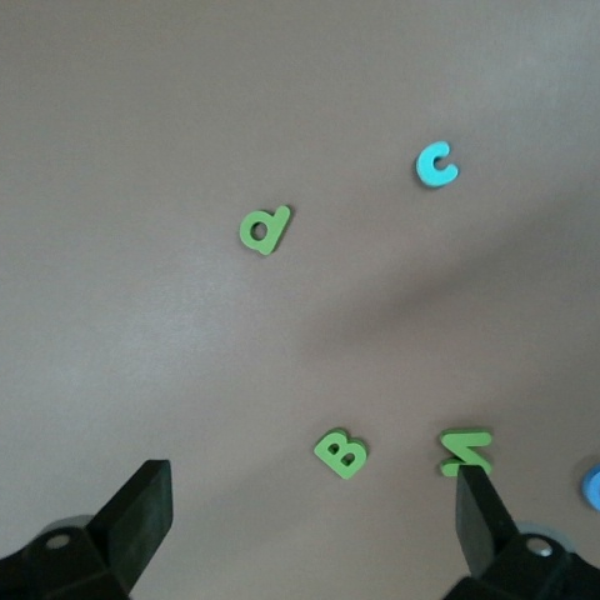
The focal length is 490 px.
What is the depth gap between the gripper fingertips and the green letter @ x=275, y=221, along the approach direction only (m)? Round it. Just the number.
0.14
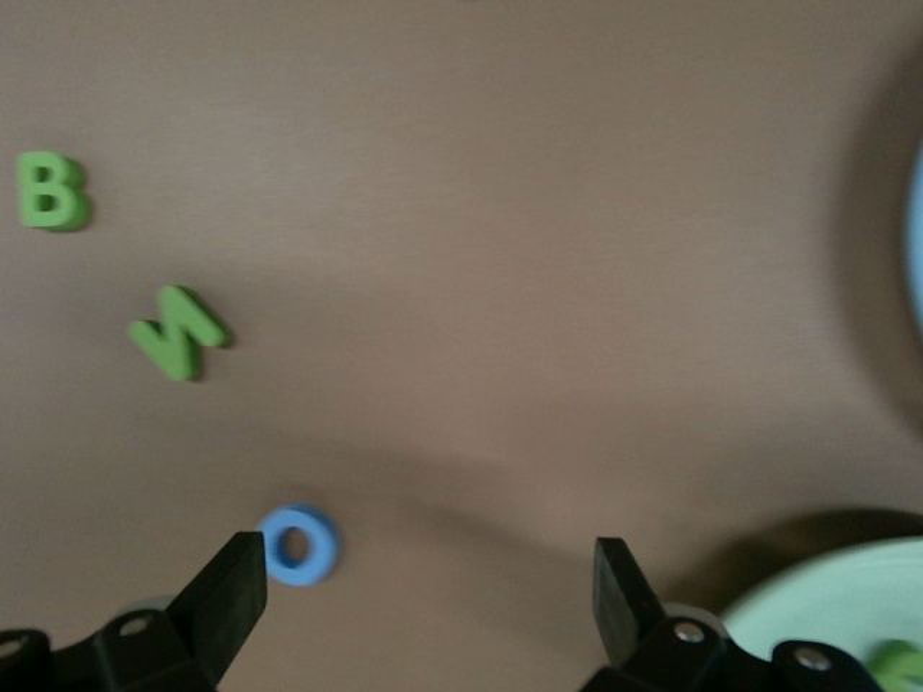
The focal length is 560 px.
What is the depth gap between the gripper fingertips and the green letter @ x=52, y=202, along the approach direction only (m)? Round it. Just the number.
0.08
